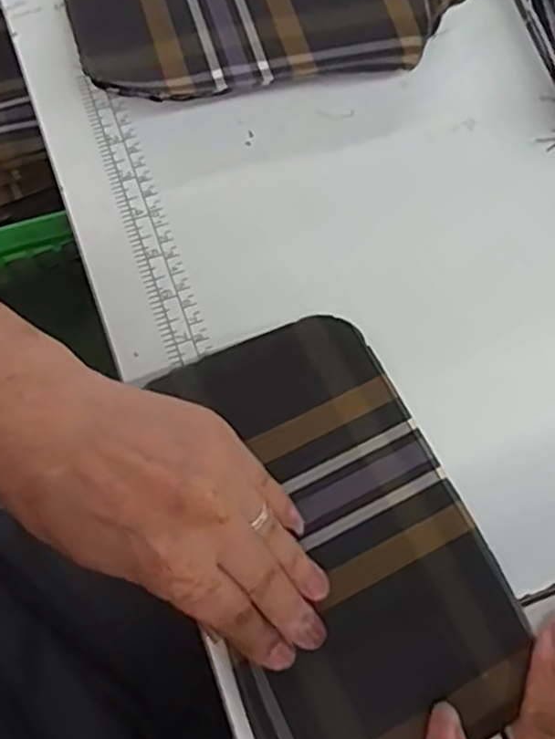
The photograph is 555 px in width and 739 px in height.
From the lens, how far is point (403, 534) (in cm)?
33.6

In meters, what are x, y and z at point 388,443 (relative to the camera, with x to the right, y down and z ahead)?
(0.053, 0.035, 0.349)

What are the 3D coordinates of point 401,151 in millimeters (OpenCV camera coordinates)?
(70, -124, 407)

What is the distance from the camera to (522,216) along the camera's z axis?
15.76 inches

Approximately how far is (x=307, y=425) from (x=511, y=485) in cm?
10.1

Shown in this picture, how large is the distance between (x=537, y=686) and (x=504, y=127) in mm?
293

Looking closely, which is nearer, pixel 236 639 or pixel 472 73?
pixel 236 639

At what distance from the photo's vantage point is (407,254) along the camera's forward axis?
38.7 centimetres

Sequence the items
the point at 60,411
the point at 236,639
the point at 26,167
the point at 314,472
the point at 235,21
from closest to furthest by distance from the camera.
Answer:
the point at 60,411 < the point at 236,639 < the point at 314,472 < the point at 235,21 < the point at 26,167

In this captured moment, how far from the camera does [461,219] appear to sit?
0.40 meters

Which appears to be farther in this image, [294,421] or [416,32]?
[416,32]

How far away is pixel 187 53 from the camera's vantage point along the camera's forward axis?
1.288ft

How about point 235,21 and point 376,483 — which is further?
point 235,21

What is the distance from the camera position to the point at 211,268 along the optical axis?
371 mm

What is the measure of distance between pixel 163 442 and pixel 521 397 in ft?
0.63

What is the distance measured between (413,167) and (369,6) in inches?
3.89

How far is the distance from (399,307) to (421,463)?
8.2 cm

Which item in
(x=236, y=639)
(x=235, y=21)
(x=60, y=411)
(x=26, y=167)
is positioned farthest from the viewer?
(x=26, y=167)

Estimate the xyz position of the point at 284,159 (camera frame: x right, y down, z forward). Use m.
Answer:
(0.003, -0.119, 0.399)

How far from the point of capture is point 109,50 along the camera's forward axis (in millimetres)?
386

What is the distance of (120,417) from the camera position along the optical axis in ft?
0.87

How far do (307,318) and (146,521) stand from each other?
0.15 meters

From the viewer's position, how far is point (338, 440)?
0.35 meters
